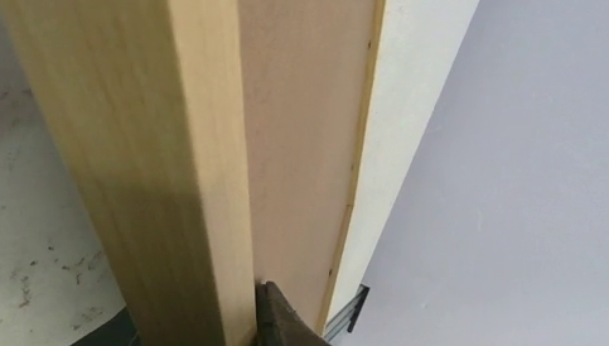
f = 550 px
Question: what depth is point (376, 155) at
Answer: 62.5 cm

Question: Any idea how far point (420, 82) is from point (267, 334)?
Answer: 59.7 cm

Question: Need the closer of point (267, 334) and point (584, 196) to the camera.
Answer: point (267, 334)

Question: Let me know the depth of point (589, 101).
Answer: 77.6 cm

